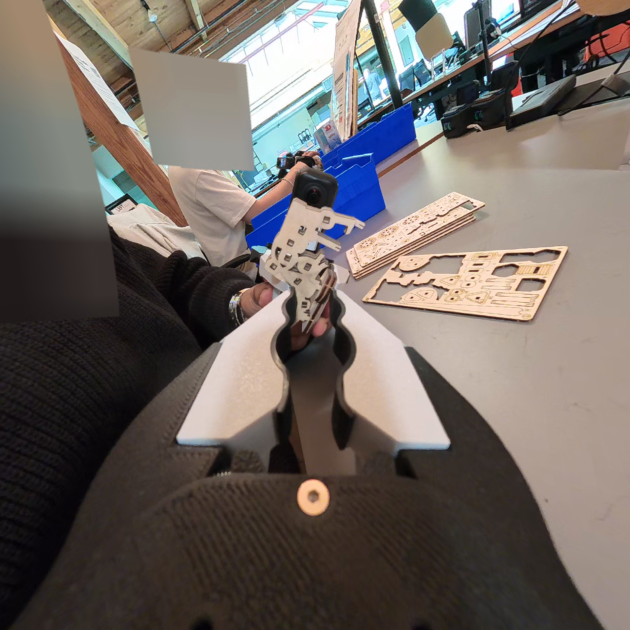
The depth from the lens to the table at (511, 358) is 17.7cm.
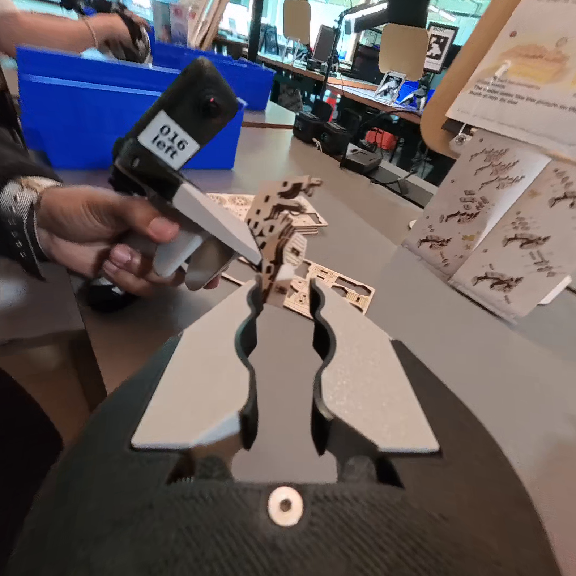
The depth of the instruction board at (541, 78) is 34.6cm.
